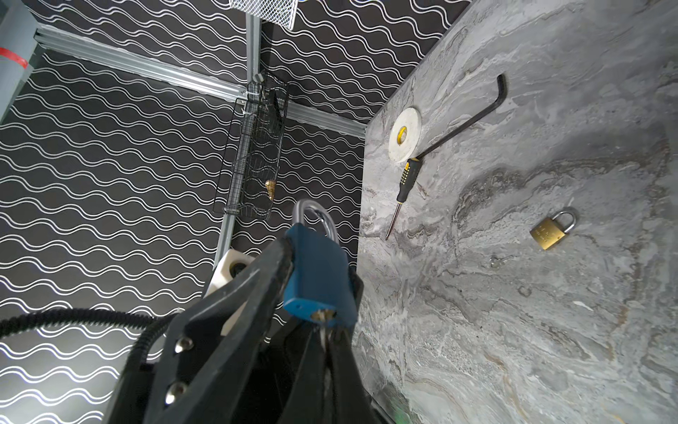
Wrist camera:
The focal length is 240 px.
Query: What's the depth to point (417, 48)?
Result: Its depth is about 56.6 centimeters.
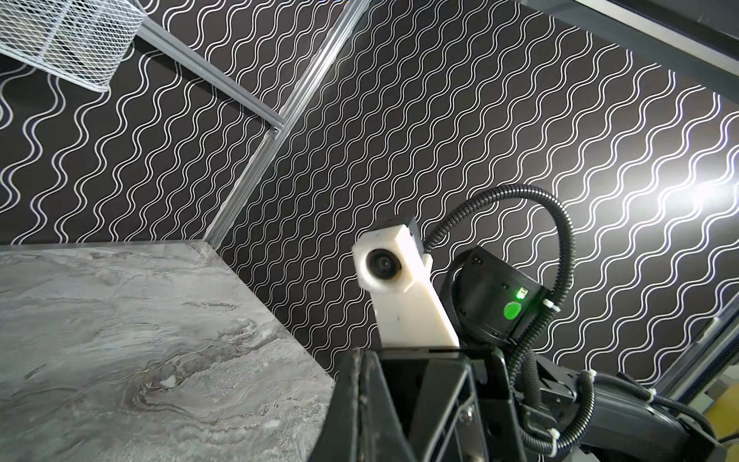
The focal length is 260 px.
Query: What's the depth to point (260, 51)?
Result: Its depth is about 59.2 centimeters.
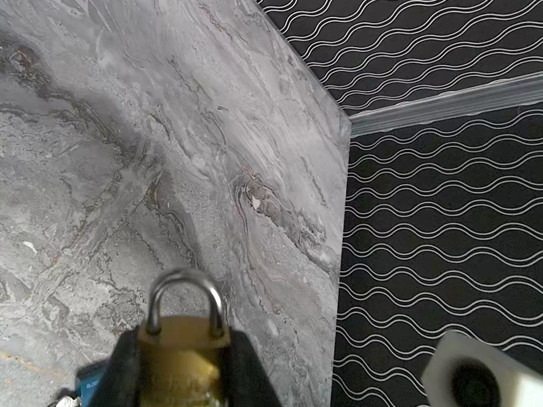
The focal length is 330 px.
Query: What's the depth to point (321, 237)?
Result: Its depth is about 69.2 centimeters.
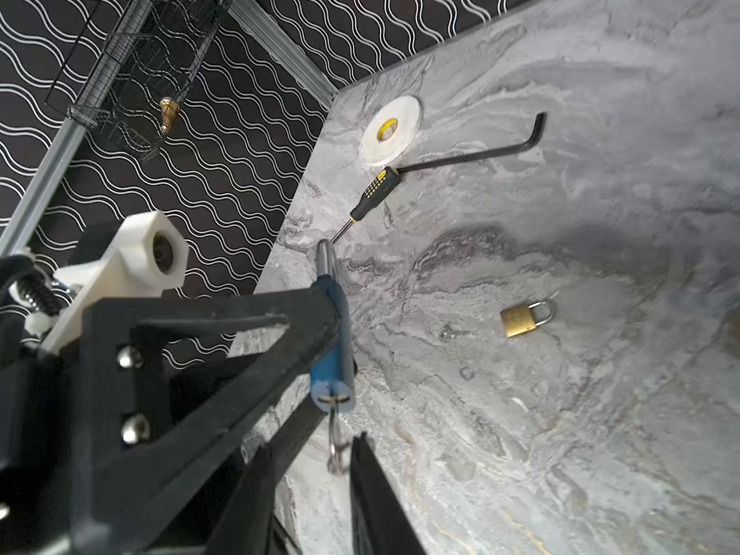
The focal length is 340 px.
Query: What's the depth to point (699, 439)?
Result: Its depth is about 25.5 centimeters.
